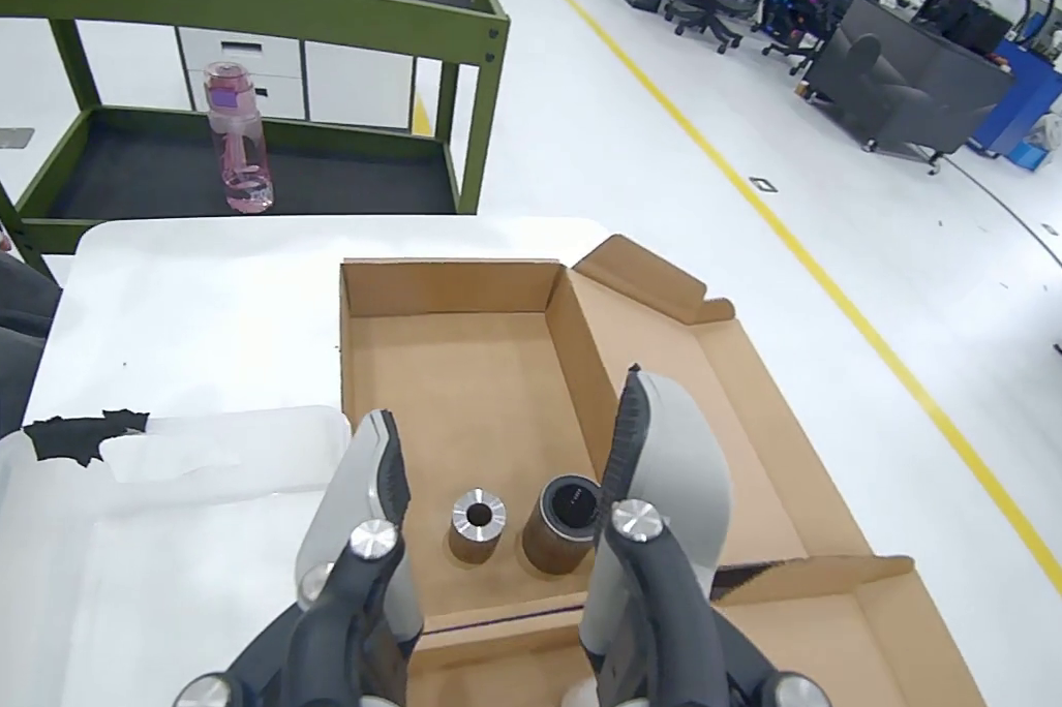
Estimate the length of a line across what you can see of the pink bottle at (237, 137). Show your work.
Actual span ≈ 7.7 cm
Opposite edges: (214, 143), (263, 132)
Span in the image = √((263 − 214)² + (143 − 132)²) = 50 px
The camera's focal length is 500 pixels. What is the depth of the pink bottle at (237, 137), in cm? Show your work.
Distance = focal length × actual span ÷ span in the image = 500 × 7.7 ÷ 50 = 77.0 cm
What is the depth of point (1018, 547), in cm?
133.6
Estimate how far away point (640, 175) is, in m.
2.053
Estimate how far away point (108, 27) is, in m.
1.963
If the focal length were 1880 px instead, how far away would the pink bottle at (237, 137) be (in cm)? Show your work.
Distance = focal length × actual span ÷ span in the image = 1880 × 7.7 ÷ 50 = 289.5 cm
